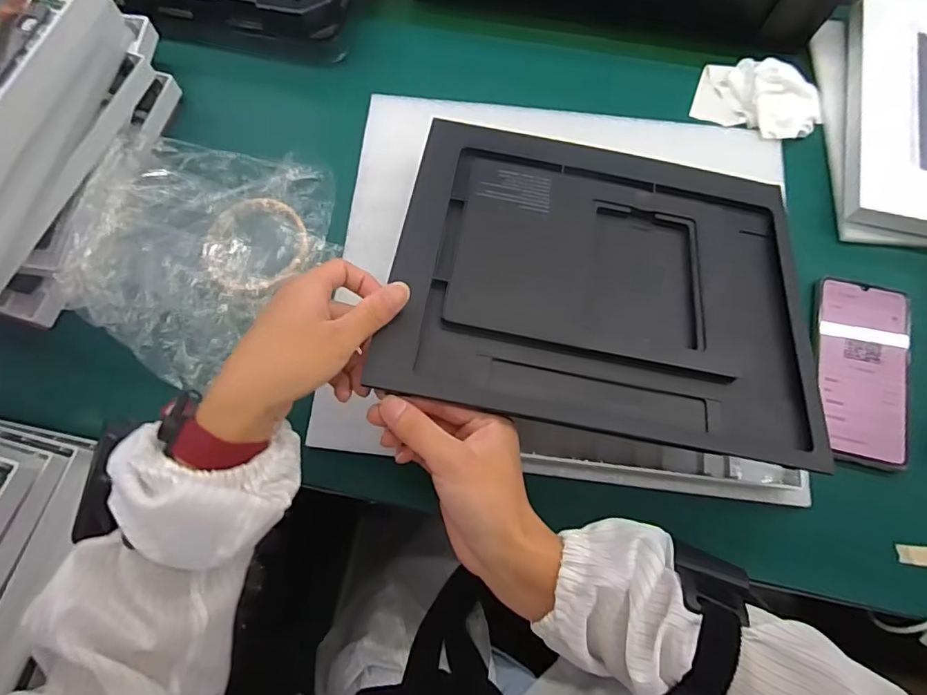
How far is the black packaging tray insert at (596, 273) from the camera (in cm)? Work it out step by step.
Edge pixels: (364, 365), (832, 451)
Actual span across the line of sight ≈ 34.6 cm
Apparent span = √((832 − 364)² + (451 − 365)²) = 476 px
Focal length ≈ 520 px
Distance from the camera = focal length × actual span / apparent span = 520 × 34.6 / 476 = 37.8 cm
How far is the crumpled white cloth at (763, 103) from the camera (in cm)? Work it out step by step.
Edge pixels: (698, 82), (821, 115)
Actual span across the line of sight ≈ 12.0 cm
Apparent span = √((821 − 698)² + (115 − 82)²) = 127 px
Distance from the camera = focal length × actual span / apparent span = 520 × 12.0 / 127 = 49.1 cm
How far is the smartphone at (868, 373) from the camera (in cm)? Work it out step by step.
Edge pixels: (862, 284), (862, 464)
Actual span across the line of sight ≈ 14.5 cm
Apparent span = 464 − 284 = 180 px
Distance from the camera = focal length × actual span / apparent span = 520 × 14.5 / 180 = 41.9 cm
